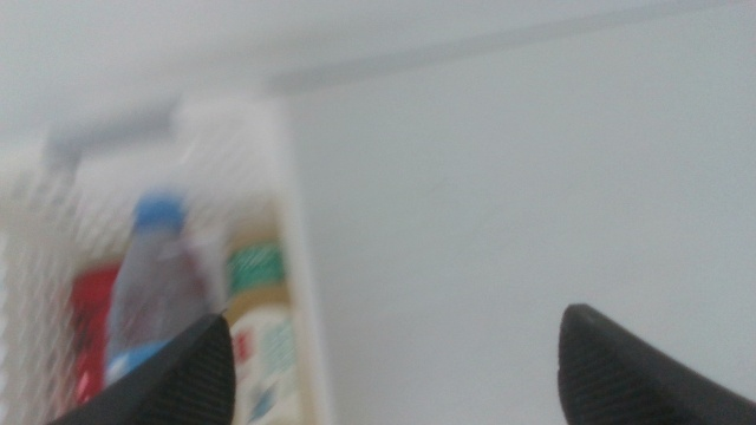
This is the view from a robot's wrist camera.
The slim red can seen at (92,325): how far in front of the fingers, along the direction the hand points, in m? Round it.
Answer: 0.23
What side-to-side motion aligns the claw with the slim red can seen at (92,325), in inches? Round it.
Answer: left 8
